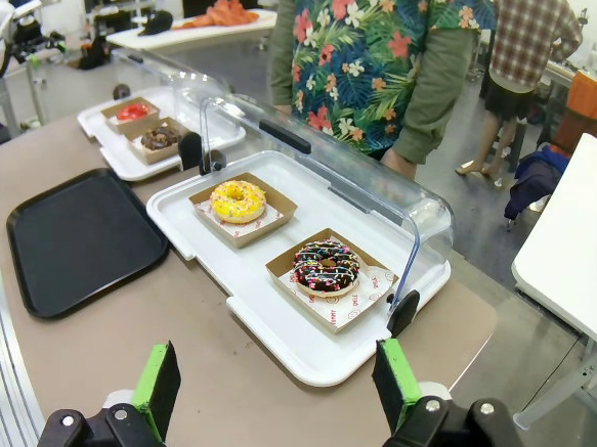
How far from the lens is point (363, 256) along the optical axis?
53.6cm

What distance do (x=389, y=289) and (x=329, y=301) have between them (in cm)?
8.3

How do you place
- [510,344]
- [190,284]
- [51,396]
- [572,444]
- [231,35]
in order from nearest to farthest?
1. [51,396]
2. [190,284]
3. [572,444]
4. [510,344]
5. [231,35]

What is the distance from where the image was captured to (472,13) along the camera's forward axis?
531mm

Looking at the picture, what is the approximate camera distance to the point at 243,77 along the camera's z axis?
248.6 centimetres

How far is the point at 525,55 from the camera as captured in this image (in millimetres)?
1371

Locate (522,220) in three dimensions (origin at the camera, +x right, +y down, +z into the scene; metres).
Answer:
(1.201, -0.026, 1.758)

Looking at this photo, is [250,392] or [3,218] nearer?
[250,392]

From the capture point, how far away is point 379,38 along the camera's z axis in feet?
2.04

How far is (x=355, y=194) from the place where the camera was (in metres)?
0.47

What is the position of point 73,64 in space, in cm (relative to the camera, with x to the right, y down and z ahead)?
(-323.0, -232.3, 436.7)

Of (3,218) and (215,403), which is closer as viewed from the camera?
(215,403)

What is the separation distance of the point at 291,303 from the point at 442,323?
214mm

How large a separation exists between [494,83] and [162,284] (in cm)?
180.2

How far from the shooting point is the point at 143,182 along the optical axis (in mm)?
717

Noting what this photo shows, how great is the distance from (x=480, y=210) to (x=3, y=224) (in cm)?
203.0

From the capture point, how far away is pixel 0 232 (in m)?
0.59

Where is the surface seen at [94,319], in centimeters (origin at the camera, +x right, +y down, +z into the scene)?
(-29.1, 13.6, 46.7)

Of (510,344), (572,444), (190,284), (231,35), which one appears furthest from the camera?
(231,35)

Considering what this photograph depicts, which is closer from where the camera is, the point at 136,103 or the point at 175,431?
the point at 175,431

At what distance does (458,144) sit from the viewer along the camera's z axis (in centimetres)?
238.5

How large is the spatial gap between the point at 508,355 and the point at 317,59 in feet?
4.04

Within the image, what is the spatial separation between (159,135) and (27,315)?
19.41 inches
